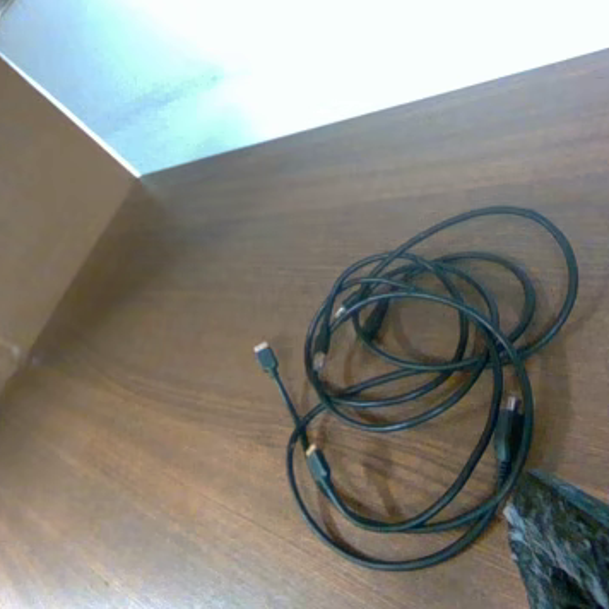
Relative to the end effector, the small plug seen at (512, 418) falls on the right.
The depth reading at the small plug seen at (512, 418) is 34.5 centimeters.
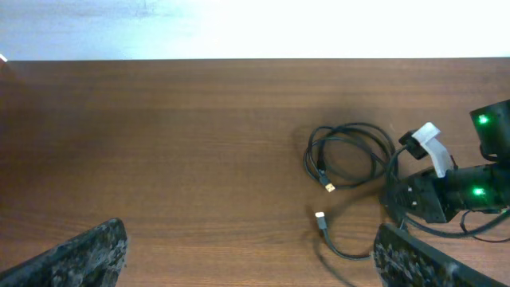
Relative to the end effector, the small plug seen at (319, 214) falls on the right.
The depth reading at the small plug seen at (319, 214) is 43.2 centimeters.
